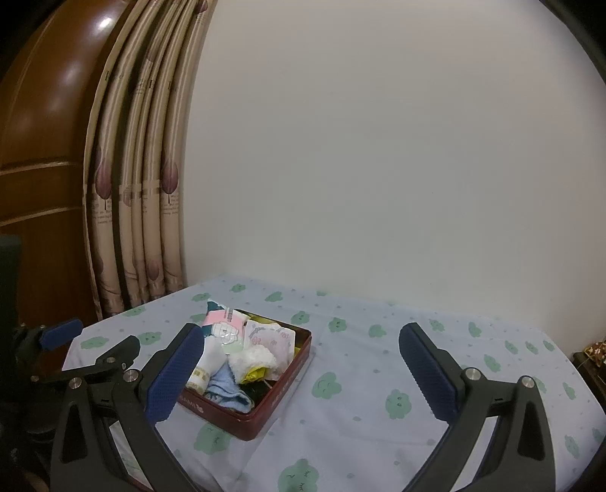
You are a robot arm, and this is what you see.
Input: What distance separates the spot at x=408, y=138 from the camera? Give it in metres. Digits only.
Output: 0.506
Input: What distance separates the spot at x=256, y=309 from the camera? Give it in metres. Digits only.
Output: 0.556
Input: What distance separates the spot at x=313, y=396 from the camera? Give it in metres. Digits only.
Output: 0.295
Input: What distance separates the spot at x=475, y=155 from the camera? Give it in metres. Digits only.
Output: 0.446
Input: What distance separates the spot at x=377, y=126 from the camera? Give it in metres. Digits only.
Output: 0.527
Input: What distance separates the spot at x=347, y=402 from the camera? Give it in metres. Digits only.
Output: 0.288
